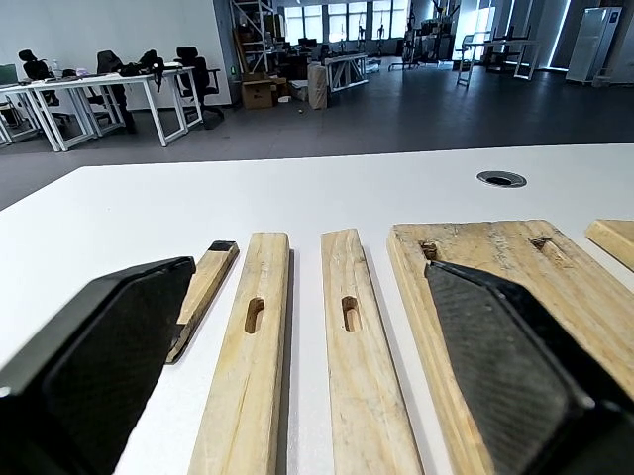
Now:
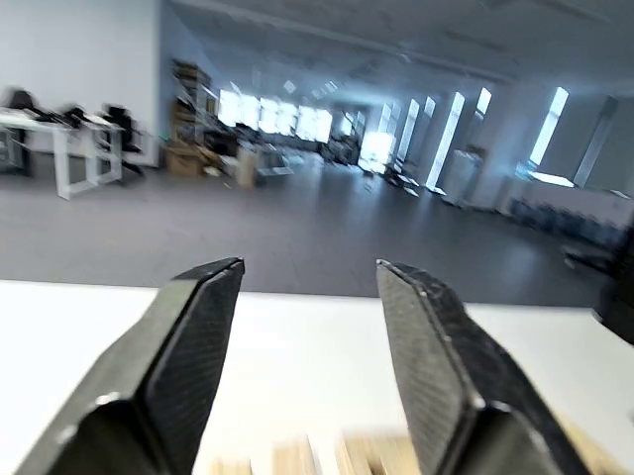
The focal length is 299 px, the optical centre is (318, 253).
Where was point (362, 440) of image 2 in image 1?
[414, 229]
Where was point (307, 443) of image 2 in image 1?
[354, 232]
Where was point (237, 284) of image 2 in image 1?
on the gripper
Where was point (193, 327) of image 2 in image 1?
on the gripper
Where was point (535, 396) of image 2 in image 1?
on the gripper
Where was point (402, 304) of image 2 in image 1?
on the gripper
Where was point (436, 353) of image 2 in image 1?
on the gripper
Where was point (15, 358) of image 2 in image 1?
[115, 204]
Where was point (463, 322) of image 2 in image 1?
on the gripper
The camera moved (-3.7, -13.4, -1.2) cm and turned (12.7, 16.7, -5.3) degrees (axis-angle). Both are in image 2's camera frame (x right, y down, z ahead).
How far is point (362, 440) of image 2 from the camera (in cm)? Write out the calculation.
In image 1: (414, 229)
Lens distortion: small
With the camera's turn undone = (414, 229) rotated by (-12.7, -16.7, 5.3) degrees = (323, 300)
Disparity in y = 300 - 440 = -140 px
Pixels from centre = 300 - 253 = 47 px
Depth = (focal length * move down - pixels from centre * move ahead) / disparity = (299 * (-13.4) - 47 * (-1.2)) / (-140) = (-4006.6 - (-56.4)) / (-140) = -3950.2 / (-140) = 28.2 cm
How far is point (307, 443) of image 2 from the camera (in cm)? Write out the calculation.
In image 1: (354, 232)
Lens distortion: small
With the camera's turn undone = (354, 232) rotated by (-12.7, -16.7, 5.3) degrees = (265, 299)
Disparity in y = 299 - 443 = -144 px
Pixels from centre = 299 - 253 = 46 px
Depth = (focal length * move down - pixels from centre * move ahead) / disparity = (299 * (-13.4) - 46 * (-1.2)) / (-144) = (-4006.6 - (-55.2)) / (-144) = -3951.4 / (-144) = 27.4 cm
